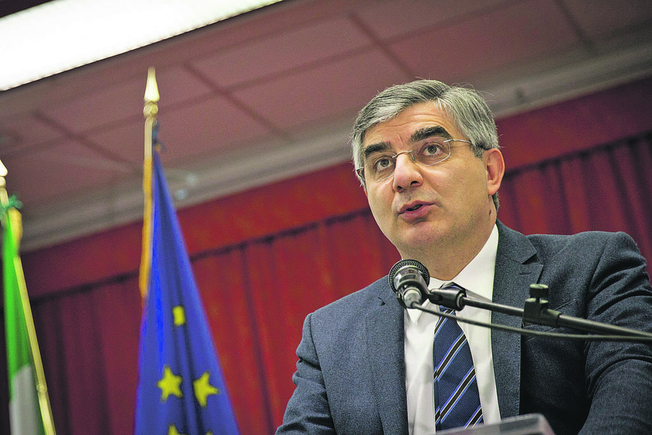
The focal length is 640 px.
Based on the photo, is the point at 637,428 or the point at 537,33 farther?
the point at 537,33

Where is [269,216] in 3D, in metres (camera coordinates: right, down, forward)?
(-0.47, -0.01, 5.29)

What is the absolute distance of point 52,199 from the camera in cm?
535

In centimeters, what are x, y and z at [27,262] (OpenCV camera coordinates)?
(-267, 40, 570)

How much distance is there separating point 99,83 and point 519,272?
2943 mm

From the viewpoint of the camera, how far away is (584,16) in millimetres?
3988

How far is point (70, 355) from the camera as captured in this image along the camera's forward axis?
5.61m

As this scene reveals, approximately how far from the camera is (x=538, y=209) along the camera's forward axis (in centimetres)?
468

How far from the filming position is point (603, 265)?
4.66ft

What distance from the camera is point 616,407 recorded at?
1147 millimetres

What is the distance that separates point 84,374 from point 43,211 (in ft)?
4.79

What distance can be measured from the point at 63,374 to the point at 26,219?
140 cm

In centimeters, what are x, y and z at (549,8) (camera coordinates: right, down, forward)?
(133, -125, 381)

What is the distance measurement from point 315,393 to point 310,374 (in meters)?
0.08

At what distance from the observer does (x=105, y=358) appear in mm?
5496

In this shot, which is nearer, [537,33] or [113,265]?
[537,33]

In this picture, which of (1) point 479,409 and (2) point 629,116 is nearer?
(1) point 479,409

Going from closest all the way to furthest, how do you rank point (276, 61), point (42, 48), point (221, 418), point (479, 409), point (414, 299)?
point (414, 299)
point (479, 409)
point (221, 418)
point (42, 48)
point (276, 61)

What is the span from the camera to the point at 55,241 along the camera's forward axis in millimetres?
5660

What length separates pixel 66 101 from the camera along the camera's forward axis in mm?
3879

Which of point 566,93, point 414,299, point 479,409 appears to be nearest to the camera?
point 414,299

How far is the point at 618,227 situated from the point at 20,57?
3913 mm

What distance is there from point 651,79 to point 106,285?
464 cm
